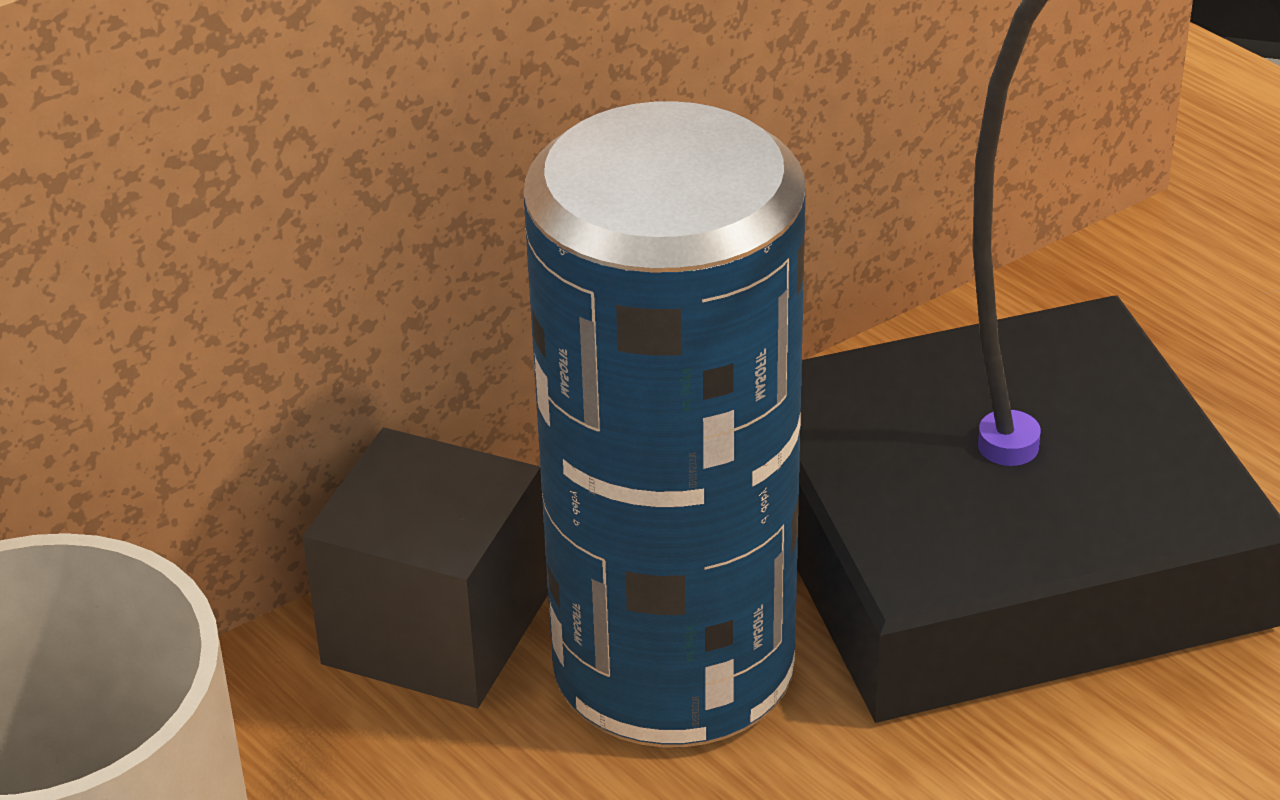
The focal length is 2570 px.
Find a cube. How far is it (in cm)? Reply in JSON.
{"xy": [428, 566], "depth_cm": 53.8}
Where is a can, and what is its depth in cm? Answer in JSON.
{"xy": [668, 415], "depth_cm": 48.5}
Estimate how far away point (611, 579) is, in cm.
51.6
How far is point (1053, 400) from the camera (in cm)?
58.8
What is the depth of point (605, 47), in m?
0.554
